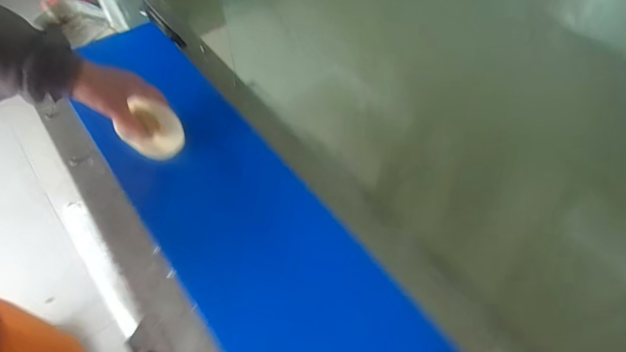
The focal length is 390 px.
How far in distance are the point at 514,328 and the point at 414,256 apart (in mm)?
470

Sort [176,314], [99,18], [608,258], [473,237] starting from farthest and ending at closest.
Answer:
[99,18] > [473,237] > [608,258] > [176,314]

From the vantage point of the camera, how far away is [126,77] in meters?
0.523

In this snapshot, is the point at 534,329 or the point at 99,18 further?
the point at 99,18

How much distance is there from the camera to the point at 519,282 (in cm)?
147.9

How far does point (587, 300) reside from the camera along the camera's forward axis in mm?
1351

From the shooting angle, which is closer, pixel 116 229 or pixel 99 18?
pixel 116 229

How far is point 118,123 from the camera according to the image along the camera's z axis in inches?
20.82

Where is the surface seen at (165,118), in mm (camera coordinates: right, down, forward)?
(-206, -81, 547)

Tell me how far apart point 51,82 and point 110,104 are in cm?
6.7

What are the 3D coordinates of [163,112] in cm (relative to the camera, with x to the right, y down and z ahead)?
(-20.6, -8.8, 54.3)

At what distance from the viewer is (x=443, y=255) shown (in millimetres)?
1657

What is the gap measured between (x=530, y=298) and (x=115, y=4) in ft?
7.048

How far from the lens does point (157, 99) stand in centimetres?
53.8

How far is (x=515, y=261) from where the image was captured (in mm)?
1500

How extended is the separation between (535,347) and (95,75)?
1576 millimetres

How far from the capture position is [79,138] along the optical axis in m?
0.602

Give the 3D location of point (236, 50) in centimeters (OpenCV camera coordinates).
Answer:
(-27.0, -44.5, 139.2)

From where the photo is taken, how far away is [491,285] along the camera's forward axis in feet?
4.993

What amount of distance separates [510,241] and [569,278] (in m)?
0.223

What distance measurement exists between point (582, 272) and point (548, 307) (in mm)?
168

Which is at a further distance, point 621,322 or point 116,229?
point 621,322

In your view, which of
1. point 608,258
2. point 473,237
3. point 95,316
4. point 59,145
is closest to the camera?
point 59,145
